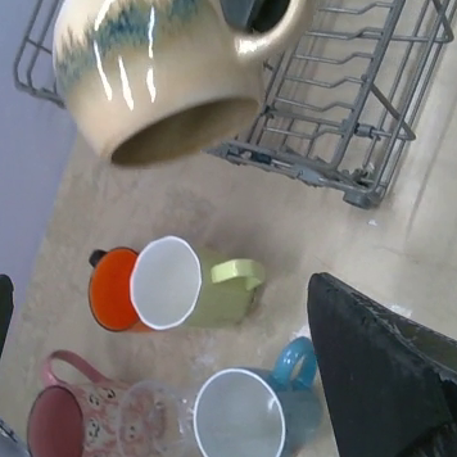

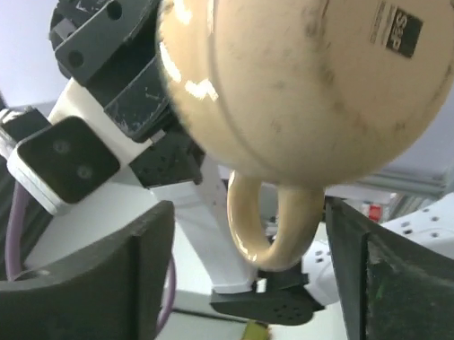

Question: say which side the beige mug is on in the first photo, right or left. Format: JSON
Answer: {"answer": "left"}

